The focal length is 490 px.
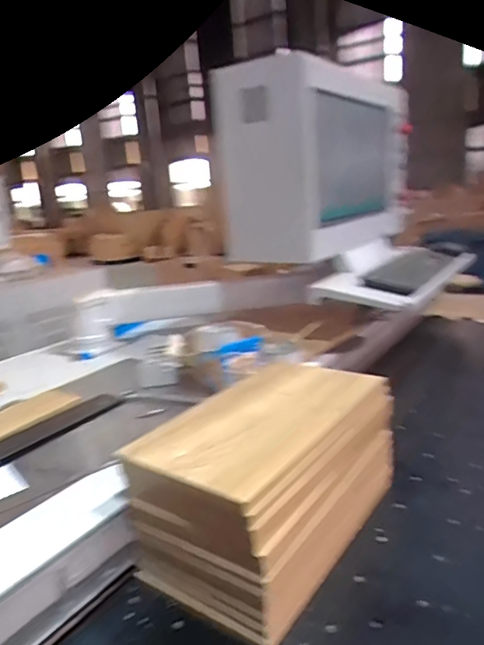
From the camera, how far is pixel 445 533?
669 millimetres

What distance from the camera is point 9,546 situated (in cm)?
54.8

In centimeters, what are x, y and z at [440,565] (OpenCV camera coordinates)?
(25.0, 30.6, 61.5)

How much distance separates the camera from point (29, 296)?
225.4 centimetres

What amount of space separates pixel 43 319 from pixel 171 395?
1574 millimetres

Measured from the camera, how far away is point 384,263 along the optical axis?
122.0 cm

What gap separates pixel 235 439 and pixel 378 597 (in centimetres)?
24.9

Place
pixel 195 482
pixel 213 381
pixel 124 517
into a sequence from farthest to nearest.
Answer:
pixel 213 381
pixel 124 517
pixel 195 482

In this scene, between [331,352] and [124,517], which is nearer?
[124,517]

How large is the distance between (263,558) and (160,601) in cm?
18.7

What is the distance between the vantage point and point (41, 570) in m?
0.510

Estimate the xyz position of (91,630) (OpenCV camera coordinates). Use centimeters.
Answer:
(-17.3, 35.5, 56.3)

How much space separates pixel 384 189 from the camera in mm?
1274

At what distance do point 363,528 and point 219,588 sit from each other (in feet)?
0.818

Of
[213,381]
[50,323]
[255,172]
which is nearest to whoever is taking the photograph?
[213,381]

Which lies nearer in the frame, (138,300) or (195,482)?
(195,482)

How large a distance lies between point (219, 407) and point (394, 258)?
71.4cm

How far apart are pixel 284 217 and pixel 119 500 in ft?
2.338

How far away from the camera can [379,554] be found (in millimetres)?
648

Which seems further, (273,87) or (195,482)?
(273,87)

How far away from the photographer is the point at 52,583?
515 mm

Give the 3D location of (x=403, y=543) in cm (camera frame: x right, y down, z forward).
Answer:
(21.7, 29.7, 65.6)

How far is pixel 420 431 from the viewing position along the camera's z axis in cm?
92.1
